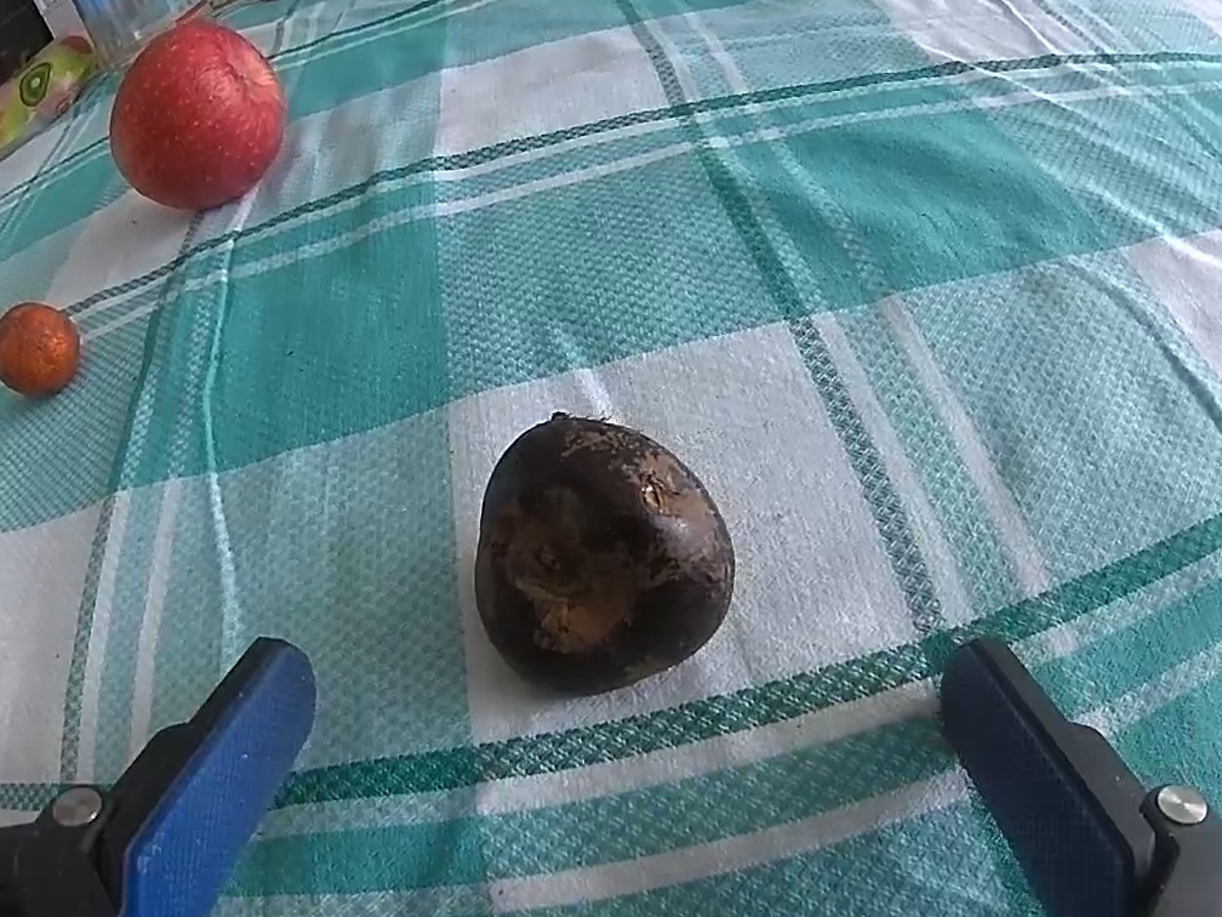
Q: Does the dark round root @ (600,552) stretch wider than 2 centimetres?
A: Yes.
